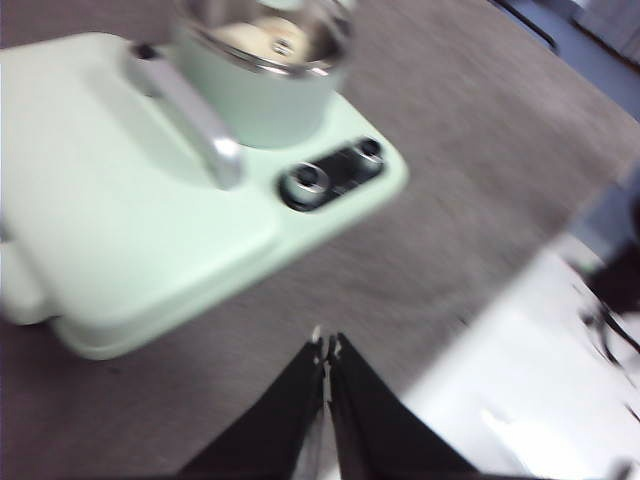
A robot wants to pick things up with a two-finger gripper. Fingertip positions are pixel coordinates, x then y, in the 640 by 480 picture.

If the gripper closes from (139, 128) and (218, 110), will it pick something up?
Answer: Yes

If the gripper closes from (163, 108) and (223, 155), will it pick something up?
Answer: No

